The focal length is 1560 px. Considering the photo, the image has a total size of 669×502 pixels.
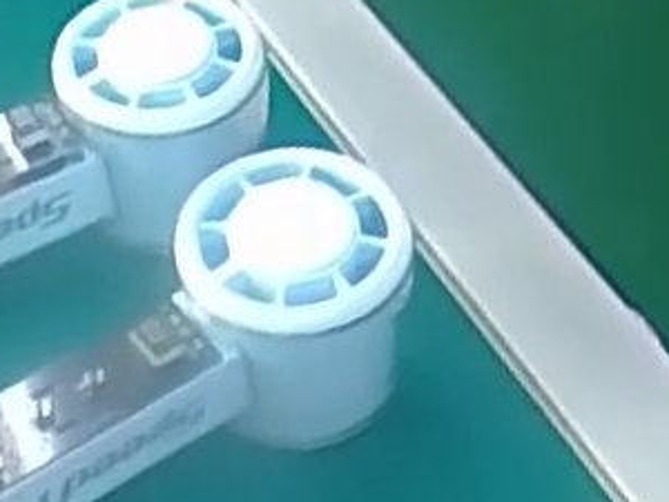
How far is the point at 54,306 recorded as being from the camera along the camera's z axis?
0.45 m

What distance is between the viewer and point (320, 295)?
37.1 centimetres

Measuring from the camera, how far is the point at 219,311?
1.231 ft

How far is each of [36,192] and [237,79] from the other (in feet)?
0.20

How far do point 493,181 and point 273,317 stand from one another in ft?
0.44

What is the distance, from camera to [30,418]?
0.37 meters

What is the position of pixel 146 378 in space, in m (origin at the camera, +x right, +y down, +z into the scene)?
(-0.045, 0.030, 0.373)

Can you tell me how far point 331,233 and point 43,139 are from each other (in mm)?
89

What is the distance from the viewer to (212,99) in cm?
41.4

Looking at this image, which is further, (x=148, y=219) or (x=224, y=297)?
(x=148, y=219)

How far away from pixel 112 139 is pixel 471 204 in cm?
11.9

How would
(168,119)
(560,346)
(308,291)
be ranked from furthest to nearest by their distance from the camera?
(560,346)
(168,119)
(308,291)

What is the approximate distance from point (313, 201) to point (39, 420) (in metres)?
0.09

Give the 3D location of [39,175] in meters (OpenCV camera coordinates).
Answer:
(-0.079, -0.020, 0.417)

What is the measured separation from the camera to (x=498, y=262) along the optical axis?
472mm

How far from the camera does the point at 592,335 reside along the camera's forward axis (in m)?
0.46

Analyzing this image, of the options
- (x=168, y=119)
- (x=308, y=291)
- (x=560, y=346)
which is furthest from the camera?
(x=560, y=346)

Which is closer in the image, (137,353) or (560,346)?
(137,353)

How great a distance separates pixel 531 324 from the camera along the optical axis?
465mm

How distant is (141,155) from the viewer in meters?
0.42

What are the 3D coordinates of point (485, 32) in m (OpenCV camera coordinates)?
(0.155, -0.225, 1.618)

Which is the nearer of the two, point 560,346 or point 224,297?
point 224,297
